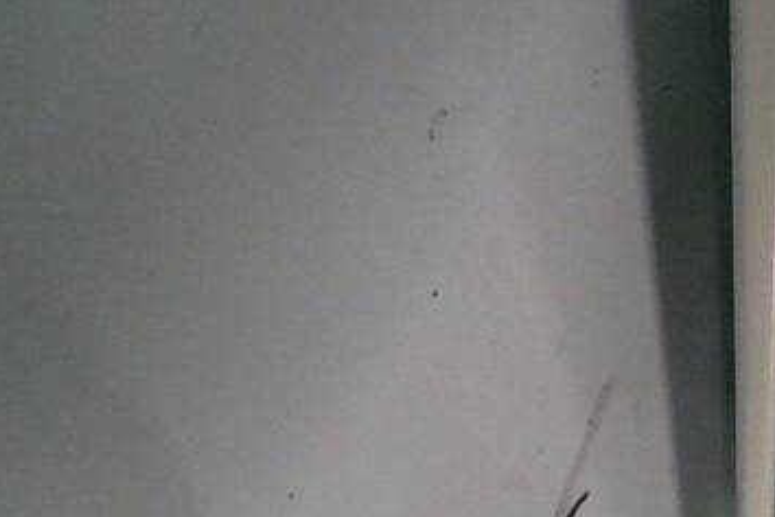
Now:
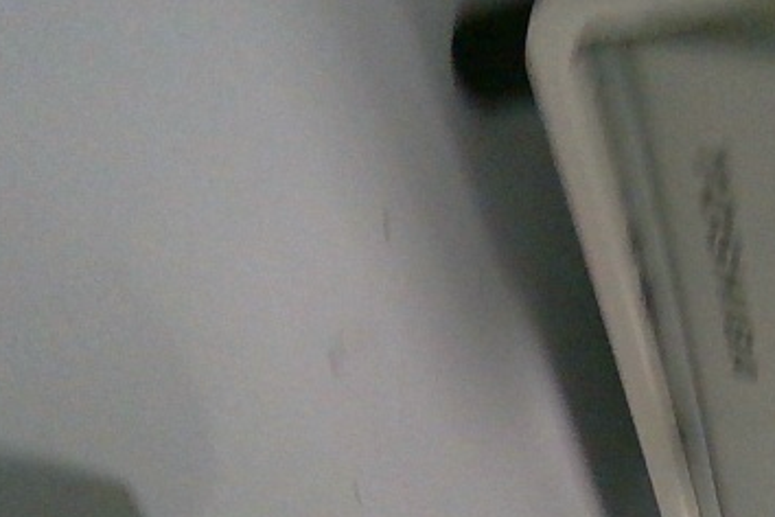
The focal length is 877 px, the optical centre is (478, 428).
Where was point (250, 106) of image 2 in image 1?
out of view
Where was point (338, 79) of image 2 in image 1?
out of view
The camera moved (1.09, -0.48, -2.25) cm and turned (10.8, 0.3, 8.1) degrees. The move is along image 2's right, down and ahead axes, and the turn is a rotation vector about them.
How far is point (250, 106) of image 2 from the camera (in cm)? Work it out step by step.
Same point in image 1: out of view, so can't triangulate
Estimated depth ≈ 11.5 cm
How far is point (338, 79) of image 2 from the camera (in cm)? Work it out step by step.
Same point in image 1: out of view, so can't triangulate
Estimated depth ≈ 12.9 cm
